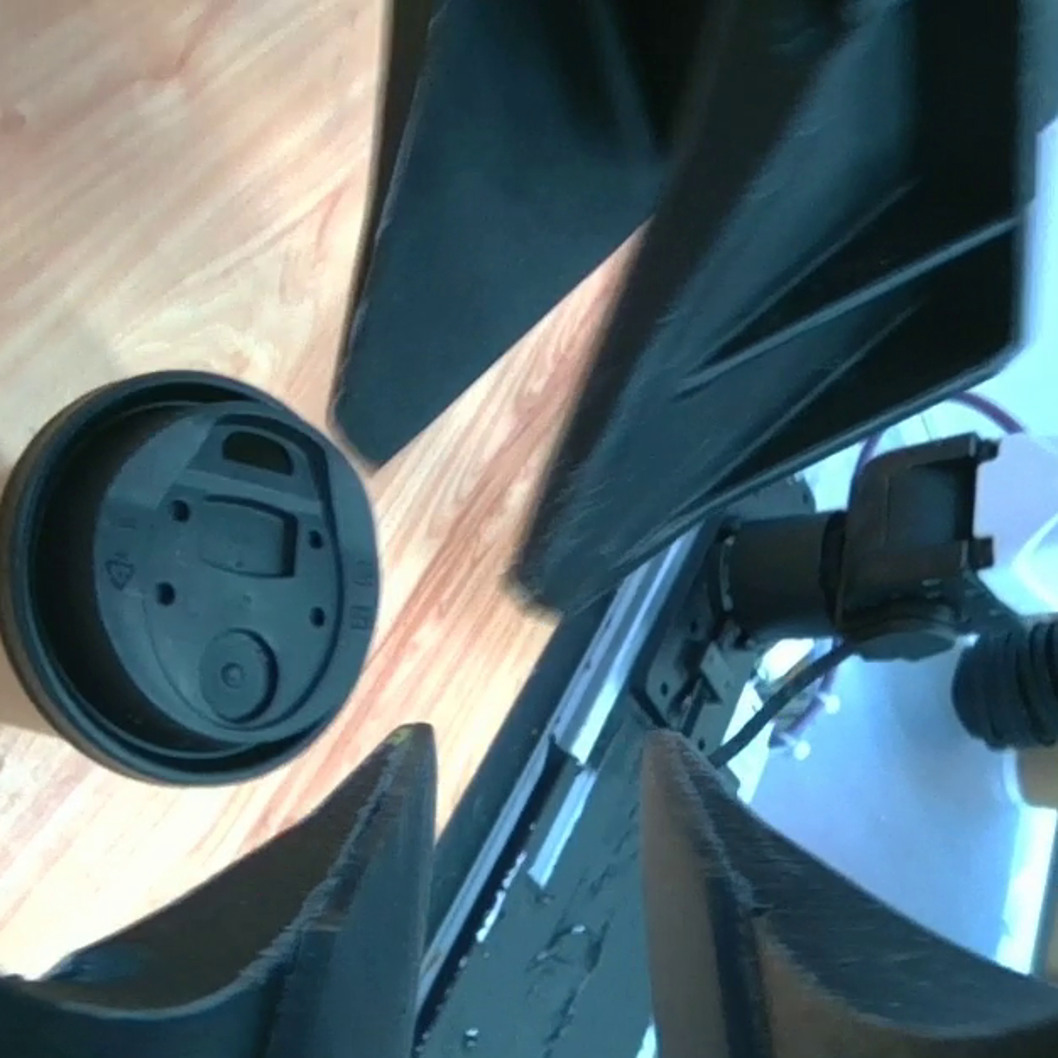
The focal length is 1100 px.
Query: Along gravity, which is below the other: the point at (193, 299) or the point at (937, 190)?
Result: Of the point at (193, 299) and the point at (937, 190), the point at (193, 299) is lower.
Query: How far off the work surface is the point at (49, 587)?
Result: Measured up from the work surface, the point at (49, 587) is at 92 mm.
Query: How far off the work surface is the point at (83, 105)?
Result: Measured up from the work surface, the point at (83, 105) is at 0 mm.
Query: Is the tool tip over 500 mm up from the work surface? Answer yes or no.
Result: no
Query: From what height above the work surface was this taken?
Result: The lens's height over the work surface is 294 mm.
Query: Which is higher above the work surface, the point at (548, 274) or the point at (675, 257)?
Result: Of the point at (548, 274) and the point at (675, 257), the point at (675, 257) is higher.
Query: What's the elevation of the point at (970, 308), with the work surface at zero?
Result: Measured up from the work surface, the point at (970, 308) is at 243 mm.
